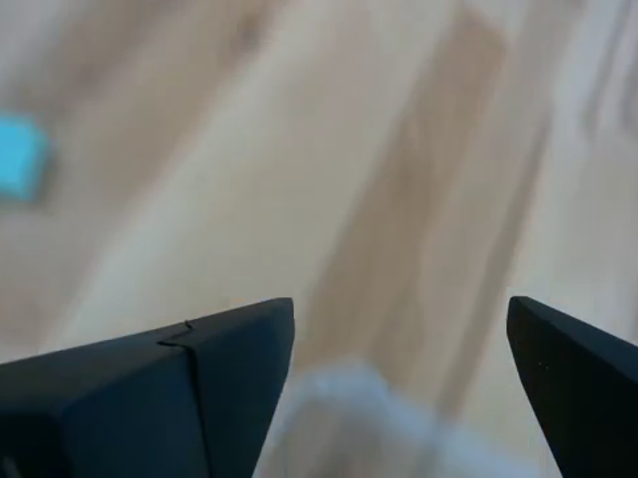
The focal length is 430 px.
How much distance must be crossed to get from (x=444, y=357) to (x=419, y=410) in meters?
0.03

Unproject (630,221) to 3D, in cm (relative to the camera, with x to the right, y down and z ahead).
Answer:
(23.6, -1.4, 30.2)

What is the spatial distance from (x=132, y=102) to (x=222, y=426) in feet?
0.61

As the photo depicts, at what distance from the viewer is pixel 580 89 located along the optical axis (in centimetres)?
31.1

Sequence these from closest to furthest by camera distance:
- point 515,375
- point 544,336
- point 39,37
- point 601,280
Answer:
point 544,336
point 39,37
point 515,375
point 601,280

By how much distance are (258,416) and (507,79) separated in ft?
0.96

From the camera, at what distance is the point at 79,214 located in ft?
0.65

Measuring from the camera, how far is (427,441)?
0.22 metres

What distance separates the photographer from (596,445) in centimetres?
6.8

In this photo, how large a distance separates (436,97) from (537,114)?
0.277 feet

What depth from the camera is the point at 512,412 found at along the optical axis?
242 mm

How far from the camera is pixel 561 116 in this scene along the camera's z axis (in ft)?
0.98

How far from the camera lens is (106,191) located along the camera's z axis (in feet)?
0.66

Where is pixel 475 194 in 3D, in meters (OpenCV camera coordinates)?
(0.099, -0.028, 0.263)

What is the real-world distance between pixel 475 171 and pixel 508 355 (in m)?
0.12

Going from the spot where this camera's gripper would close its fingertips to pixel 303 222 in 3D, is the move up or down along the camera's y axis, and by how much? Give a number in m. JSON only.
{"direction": "up", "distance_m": 0.029}

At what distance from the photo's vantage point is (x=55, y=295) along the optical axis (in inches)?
7.45

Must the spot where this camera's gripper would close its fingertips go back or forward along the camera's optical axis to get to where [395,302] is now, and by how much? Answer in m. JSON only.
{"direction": "forward", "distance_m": 0.126}

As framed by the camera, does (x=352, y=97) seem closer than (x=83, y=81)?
No

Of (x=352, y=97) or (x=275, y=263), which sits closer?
(x=275, y=263)

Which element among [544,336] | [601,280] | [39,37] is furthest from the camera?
[601,280]

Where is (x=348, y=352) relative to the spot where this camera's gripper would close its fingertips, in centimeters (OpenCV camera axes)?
(-0.5, 3.8, 11.3)

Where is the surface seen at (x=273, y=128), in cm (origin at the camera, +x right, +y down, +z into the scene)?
(-2.3, -5.9, 23.1)

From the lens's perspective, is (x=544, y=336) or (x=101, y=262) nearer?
(x=544, y=336)

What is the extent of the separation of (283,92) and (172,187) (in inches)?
3.12

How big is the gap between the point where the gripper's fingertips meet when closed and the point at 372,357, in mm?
124

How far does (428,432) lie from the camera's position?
0.739 ft
